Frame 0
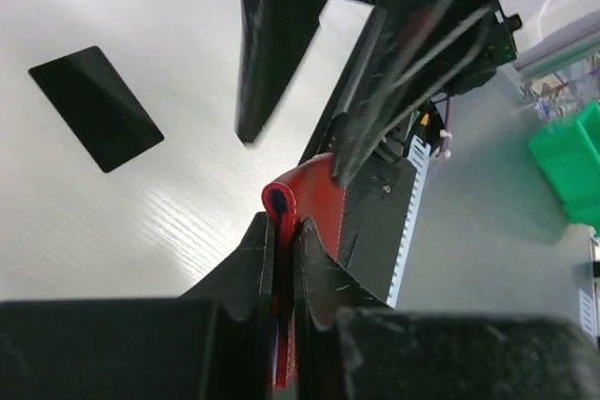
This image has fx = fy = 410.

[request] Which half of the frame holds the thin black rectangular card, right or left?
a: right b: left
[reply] b: left
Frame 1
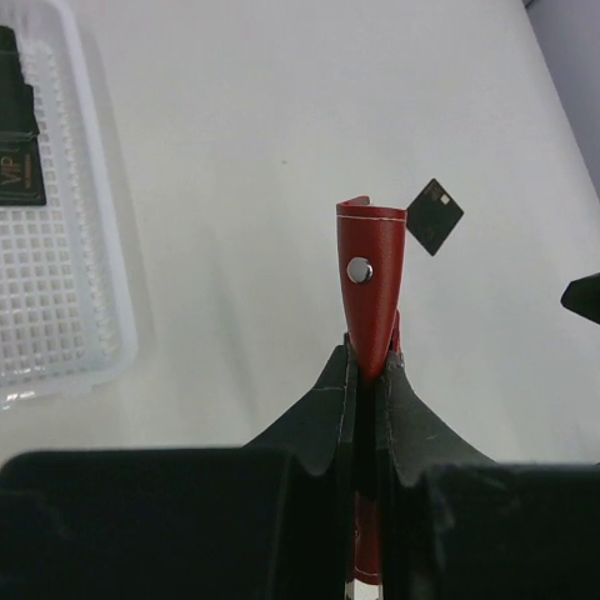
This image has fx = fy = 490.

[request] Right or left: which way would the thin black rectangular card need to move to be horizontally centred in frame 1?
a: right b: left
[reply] b: left
